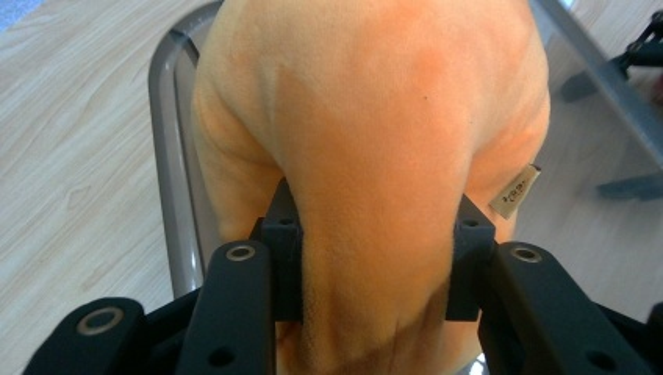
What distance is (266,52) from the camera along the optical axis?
7.7 centimetres

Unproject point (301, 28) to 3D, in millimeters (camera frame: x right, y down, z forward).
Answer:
(-7, -34, 73)

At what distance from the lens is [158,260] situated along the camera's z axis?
232 mm

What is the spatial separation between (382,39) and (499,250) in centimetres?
5.1

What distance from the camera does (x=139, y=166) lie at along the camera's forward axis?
25.8cm

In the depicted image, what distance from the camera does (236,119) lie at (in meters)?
0.088

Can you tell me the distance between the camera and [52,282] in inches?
8.99

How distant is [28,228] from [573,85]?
42.8cm

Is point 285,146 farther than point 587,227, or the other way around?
point 587,227

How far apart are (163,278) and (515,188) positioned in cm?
21.8

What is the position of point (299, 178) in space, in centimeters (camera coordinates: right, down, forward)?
(-0.7, -0.2, 7.6)

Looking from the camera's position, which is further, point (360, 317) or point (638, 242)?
point (638, 242)

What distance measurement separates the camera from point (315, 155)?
73 mm

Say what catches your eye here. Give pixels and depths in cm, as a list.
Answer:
- small tag [518,191]: 11.0 cm
- plush toy [376,141]: 6.9 cm

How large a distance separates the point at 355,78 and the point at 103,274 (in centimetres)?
24.0

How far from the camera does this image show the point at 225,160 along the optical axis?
0.097 meters

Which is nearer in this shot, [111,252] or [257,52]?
[257,52]

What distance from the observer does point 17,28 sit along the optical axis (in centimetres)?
31.2
